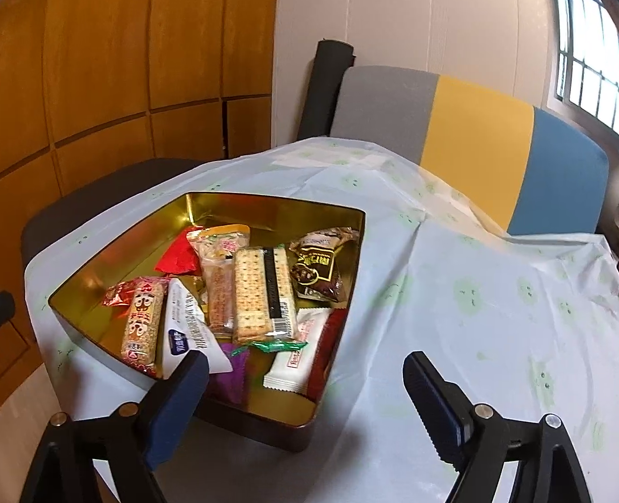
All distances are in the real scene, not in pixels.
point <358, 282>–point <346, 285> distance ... 0.042 m.
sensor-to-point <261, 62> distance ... 1.192 m.
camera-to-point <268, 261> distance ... 0.242 m.
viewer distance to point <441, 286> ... 0.312 m.
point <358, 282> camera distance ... 0.311 m.
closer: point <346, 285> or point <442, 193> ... Point <346, 285>.
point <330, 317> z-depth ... 0.239 m.
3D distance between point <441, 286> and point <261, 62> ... 1.431 m.
